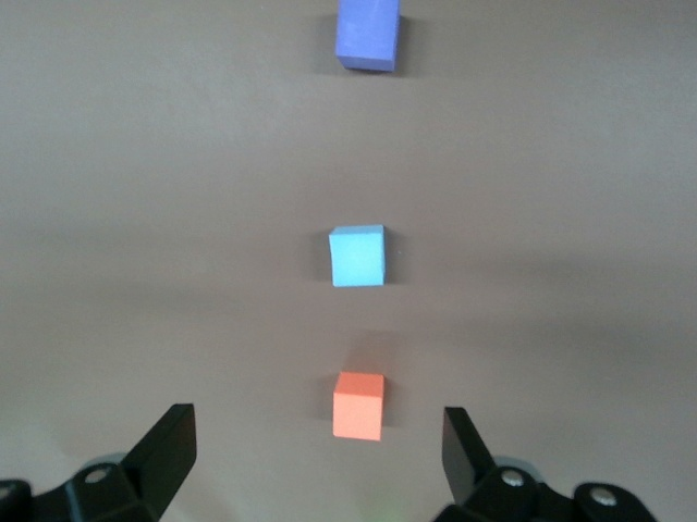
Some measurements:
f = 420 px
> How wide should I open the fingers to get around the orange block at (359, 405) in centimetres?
6.5
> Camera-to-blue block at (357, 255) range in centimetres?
48.5
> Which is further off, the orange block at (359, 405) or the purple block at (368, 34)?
orange block
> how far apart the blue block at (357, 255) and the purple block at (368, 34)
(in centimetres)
23.1
